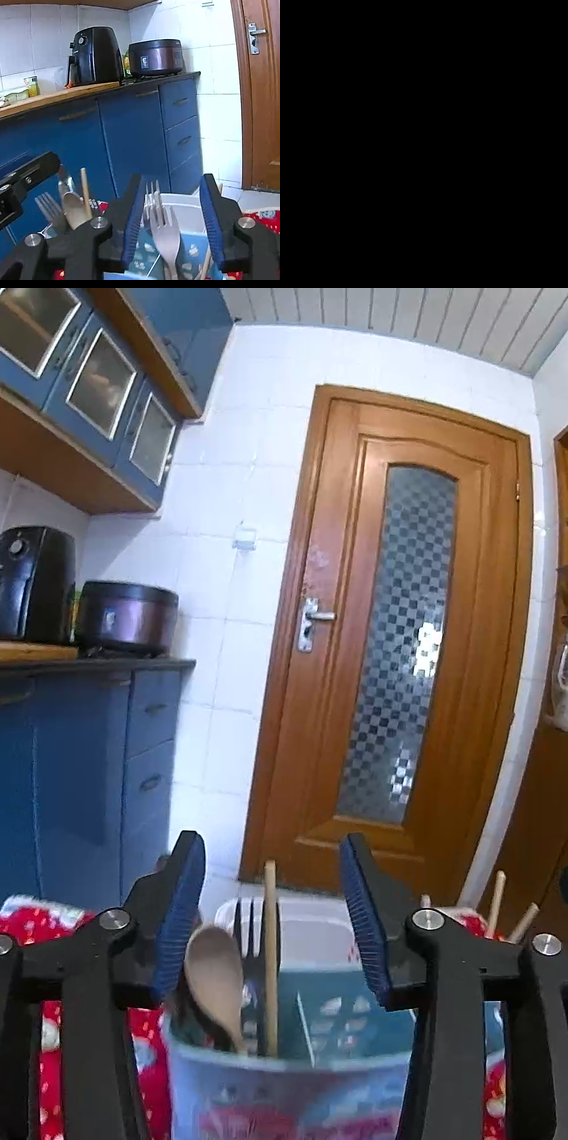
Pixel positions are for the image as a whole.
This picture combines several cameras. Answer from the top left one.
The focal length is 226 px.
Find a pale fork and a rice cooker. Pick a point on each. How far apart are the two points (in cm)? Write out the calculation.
Pale fork: pixel (165, 232), depth: about 19.8 cm
Rice cooker: pixel (156, 57), depth: about 119.6 cm
Gap across the image: about 46.9 cm
Depth gap = 119.6 - 19.8 = 99.8 cm
Distance = sqrt(gap across the image^2 + depth gap^2) = sqrt(46.9^2 + 99.8^2) = 110.3 cm
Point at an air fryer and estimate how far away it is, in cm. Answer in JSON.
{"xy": [96, 55], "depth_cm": 96.6}
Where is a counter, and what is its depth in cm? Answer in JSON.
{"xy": [80, 95], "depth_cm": 71.1}
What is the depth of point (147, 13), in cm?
148.2
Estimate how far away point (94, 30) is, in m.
0.947
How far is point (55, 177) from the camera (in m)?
0.657
